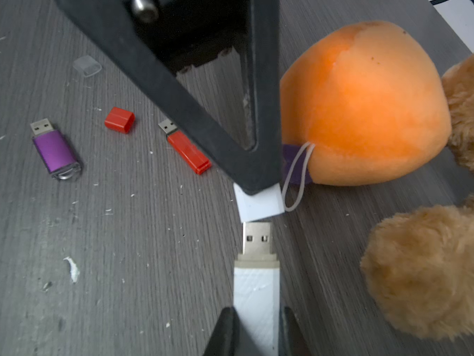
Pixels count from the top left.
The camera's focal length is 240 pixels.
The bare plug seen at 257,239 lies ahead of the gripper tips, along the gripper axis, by 11 mm.
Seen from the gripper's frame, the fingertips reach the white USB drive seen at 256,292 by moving 1 mm left, 15 mm up and 1 mm back.
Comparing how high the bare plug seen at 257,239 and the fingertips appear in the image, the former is higher.
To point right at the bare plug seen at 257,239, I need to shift 1 mm left and 29 mm up.
